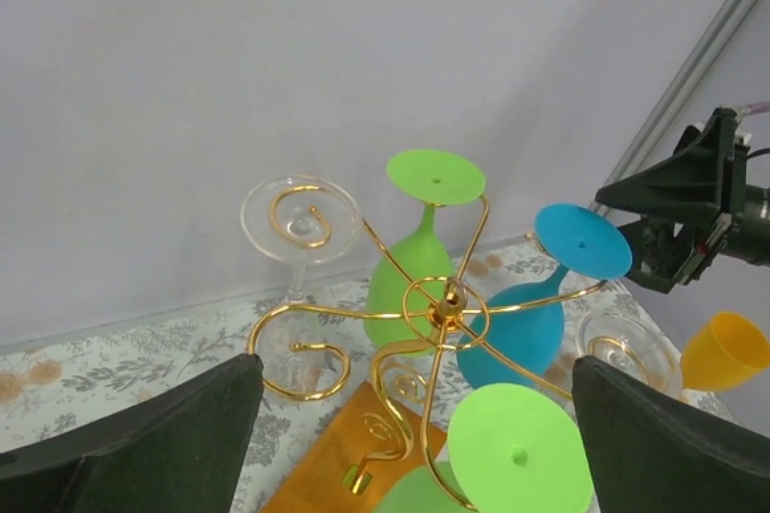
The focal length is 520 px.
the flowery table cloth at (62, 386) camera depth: 21.2 inches
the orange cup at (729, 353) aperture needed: 3.0 inches
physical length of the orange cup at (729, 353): 4.3 inches
